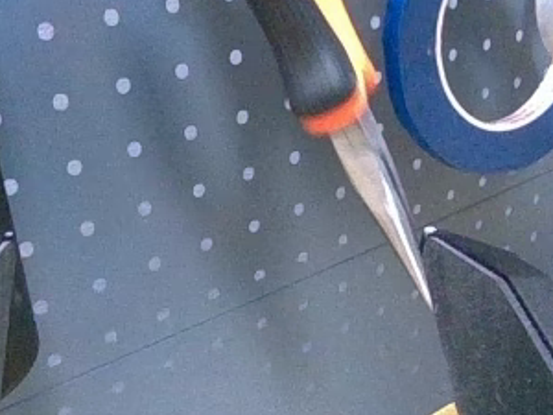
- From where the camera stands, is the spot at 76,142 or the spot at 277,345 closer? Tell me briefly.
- The closer one is the spot at 76,142.
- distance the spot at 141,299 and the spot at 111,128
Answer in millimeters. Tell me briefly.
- It's about 69 millimetres.
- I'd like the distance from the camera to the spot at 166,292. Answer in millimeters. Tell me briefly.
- The spot at 166,292 sits about 277 millimetres away.
